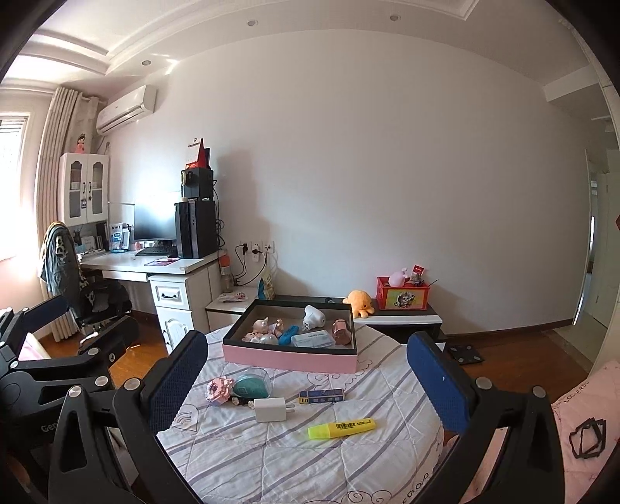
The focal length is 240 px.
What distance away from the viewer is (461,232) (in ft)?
4.845

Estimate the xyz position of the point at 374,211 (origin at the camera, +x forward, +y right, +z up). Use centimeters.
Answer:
(153.5, 46.5, 36.4)

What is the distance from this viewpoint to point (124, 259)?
1.460 metres

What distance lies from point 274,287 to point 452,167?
62.75 inches

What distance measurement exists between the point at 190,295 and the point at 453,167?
1.954 metres

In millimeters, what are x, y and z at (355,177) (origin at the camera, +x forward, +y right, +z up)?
(1504, 333, 589)

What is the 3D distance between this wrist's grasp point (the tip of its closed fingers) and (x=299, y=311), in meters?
0.554

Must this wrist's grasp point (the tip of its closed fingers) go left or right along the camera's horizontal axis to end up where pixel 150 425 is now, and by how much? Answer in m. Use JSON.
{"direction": "left", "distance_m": 0.053}

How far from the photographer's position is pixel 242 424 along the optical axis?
30.6 cm

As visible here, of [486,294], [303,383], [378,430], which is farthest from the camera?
[486,294]

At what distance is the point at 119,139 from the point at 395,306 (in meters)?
2.952

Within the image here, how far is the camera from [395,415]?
317 millimetres

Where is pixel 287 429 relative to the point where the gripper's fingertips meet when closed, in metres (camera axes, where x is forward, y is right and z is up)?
(0.177, -0.030, -0.216)

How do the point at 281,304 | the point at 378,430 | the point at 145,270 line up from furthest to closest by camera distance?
the point at 145,270 > the point at 281,304 > the point at 378,430

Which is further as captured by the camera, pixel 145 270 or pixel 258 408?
pixel 145 270

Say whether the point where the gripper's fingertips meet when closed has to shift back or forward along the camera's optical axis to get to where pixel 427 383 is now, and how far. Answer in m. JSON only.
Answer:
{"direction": "back", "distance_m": 0.048}

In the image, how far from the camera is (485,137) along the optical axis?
1.283 m

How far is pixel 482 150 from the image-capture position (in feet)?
4.312

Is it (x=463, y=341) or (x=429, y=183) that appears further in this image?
(x=463, y=341)

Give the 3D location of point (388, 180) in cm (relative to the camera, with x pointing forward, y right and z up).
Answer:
(148.0, 55.7, 57.3)

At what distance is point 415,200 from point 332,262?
0.735 metres

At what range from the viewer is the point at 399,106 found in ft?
4.412

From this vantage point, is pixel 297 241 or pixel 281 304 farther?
pixel 297 241

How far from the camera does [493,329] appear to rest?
1585 millimetres

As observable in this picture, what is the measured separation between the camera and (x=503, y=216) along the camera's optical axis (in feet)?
4.571

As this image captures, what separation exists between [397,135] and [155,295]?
1907mm

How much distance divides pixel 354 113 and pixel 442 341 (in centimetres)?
162.9
